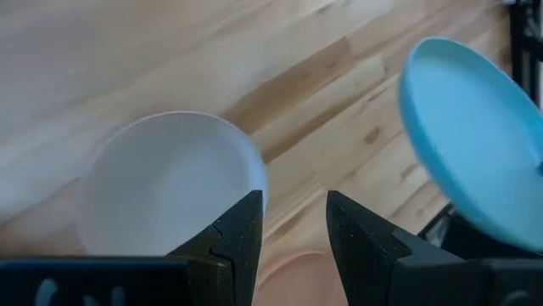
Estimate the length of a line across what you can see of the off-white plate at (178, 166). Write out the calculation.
True size ≈ 18.5 cm
Opposite edges: (77, 220), (251, 143)
Size in pixels = √((251 - 77)² + (220 - 143)²) = 190 px
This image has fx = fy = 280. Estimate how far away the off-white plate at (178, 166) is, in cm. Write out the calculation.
Distance = focal length × true size / size in pixels = 280 × 18.5 / 190 = 27.3 cm
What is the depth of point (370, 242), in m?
0.07
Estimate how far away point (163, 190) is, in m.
0.29
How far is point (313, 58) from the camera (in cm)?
34.0
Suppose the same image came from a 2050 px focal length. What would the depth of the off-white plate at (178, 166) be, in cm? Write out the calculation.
Distance = focal length × true size / size in pixels = 2050 × 18.5 / 190 = 199.6 cm
